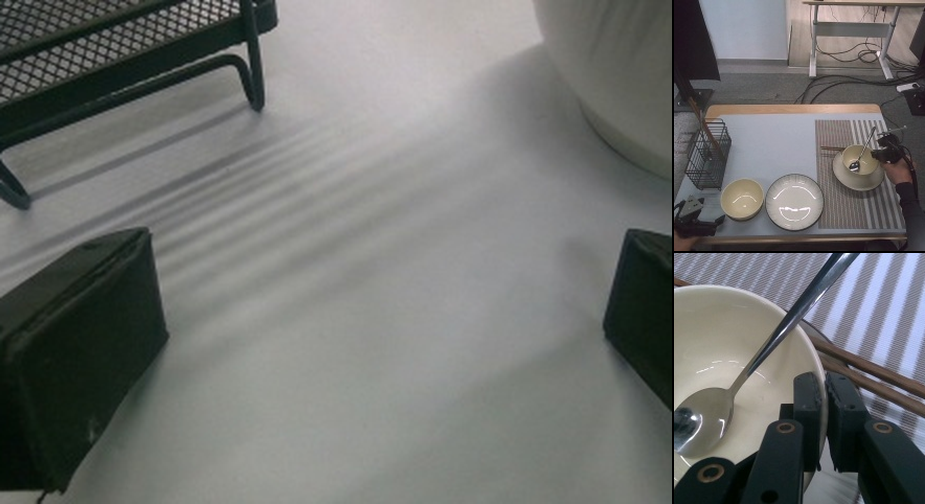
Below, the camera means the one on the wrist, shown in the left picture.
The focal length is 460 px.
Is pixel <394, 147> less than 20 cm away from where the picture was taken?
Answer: Yes.
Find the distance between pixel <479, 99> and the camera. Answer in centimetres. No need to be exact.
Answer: Somewhere near 13 cm.
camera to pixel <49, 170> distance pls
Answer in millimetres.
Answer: Estimated at 120 mm.
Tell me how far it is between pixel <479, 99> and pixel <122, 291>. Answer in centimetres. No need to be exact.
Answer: Around 11 cm, point to point.
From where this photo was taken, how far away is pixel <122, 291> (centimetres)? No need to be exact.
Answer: 8 cm from the camera.
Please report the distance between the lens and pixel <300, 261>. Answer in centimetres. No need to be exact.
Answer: Roughly 11 cm from the viewpoint.
